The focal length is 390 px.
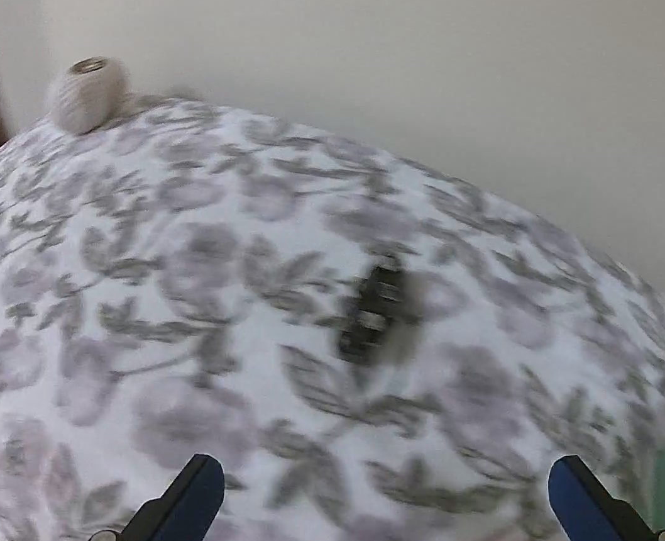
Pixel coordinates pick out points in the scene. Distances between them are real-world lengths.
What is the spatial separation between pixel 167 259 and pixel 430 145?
0.271 meters

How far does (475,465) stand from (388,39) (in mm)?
372

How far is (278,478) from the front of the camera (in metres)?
0.177

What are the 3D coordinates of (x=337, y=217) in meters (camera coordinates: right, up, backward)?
(0.003, 0.042, -0.307)

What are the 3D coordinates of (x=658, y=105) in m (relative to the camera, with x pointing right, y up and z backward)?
(0.272, 0.168, -0.229)

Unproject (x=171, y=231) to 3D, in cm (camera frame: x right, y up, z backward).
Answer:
(-12.9, 3.5, -29.0)

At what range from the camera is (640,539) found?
0.149 ft

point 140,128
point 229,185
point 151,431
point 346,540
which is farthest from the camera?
point 140,128

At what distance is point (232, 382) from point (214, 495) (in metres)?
0.120

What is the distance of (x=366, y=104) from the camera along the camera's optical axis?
1.271 feet

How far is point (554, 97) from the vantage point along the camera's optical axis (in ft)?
0.937

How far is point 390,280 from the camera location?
23.1 centimetres

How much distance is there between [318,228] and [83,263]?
0.638ft

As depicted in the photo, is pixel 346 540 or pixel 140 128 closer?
pixel 346 540

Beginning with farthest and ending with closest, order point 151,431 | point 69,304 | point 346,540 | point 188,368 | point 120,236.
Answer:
point 120,236 → point 69,304 → point 188,368 → point 151,431 → point 346,540

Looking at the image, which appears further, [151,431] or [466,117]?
[466,117]

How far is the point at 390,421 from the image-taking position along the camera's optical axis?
20.0 centimetres

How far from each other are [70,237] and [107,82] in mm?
233

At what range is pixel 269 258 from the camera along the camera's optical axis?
27.5 cm

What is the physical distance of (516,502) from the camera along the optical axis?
16.8 cm

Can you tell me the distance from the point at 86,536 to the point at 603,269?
1.462ft

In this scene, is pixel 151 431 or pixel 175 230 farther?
pixel 175 230

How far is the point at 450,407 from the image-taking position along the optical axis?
207 millimetres
